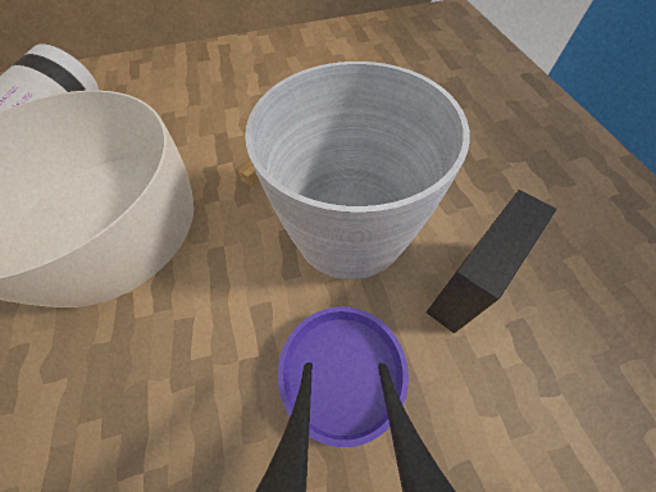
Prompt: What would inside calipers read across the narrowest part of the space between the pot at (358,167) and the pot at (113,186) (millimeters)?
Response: 62

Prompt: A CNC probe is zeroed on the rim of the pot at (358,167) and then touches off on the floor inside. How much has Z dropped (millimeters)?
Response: 90

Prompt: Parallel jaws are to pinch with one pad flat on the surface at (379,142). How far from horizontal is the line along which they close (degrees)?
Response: 8

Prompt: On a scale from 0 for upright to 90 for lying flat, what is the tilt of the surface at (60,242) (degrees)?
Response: 90

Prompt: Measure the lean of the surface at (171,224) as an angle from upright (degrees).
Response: 8

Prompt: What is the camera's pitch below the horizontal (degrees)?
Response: 60

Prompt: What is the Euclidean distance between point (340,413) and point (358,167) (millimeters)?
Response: 161

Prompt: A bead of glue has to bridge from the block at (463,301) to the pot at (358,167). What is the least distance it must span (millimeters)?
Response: 26

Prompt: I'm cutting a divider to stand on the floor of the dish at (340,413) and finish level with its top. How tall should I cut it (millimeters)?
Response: 11

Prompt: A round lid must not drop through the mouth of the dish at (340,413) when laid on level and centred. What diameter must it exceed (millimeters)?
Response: 64

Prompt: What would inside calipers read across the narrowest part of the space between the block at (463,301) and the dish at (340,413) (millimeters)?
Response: 29

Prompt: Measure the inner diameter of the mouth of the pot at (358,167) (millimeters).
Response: 99

